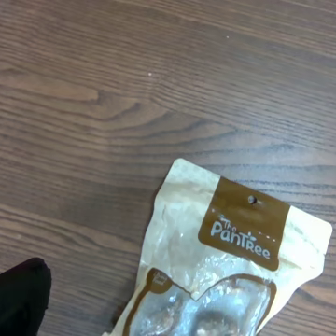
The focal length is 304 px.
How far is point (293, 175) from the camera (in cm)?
28.4
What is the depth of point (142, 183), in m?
0.279
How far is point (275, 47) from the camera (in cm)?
29.3
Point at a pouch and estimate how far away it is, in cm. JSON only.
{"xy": [228, 247], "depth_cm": 24.6}
